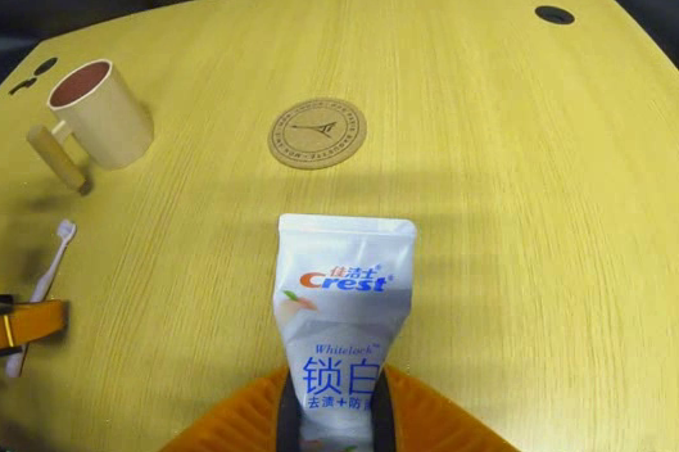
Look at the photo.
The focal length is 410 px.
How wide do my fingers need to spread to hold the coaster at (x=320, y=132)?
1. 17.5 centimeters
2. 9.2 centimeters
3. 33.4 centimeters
2
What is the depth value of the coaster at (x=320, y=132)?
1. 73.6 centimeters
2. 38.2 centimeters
2
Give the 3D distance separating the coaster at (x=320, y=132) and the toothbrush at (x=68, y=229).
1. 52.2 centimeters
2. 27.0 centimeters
2
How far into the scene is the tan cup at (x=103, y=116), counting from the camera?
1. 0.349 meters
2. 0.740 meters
1
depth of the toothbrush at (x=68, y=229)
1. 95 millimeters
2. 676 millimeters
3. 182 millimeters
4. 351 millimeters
4
